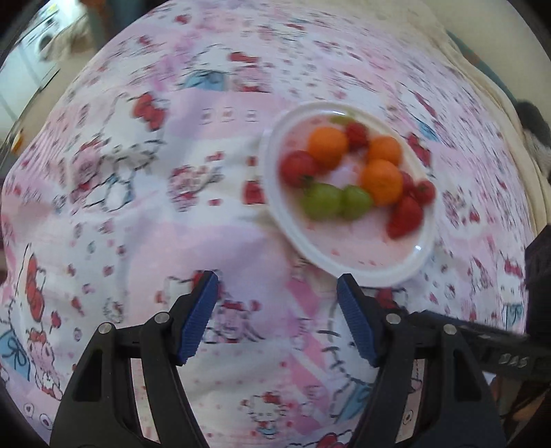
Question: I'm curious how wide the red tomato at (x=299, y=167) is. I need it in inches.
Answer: Around 1.2 in.

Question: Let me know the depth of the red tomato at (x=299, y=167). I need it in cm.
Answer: Around 16.4 cm.

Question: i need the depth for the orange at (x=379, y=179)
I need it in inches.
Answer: Around 6.8 in.

